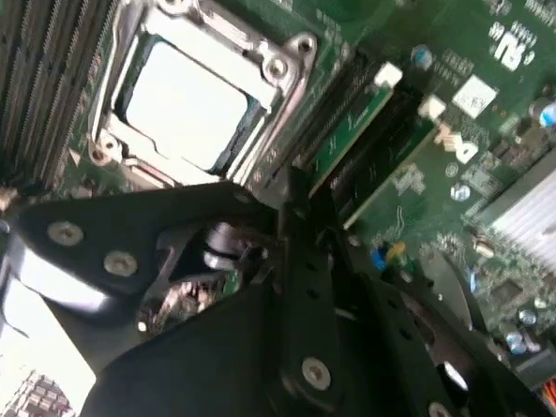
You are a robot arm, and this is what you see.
Operator: For point (42, 198) and point (341, 82), which is farther from the camera?
Robot: point (42, 198)
Operator: distance point (477, 287) and point (341, 82)
In centimeters, please.
Robot: 12.9 centimetres
Operator: How much distance separates the camera from point (477, 287)? In centimeters, please.
Robot: 19.4 centimetres
Operator: From the viewpoint of this shot, is point (348, 75) under 28 centimetres away?
Robot: yes
Operator: How far from the camera would you say point (280, 277) is? In centimeters, please.
Robot: 8.8 centimetres
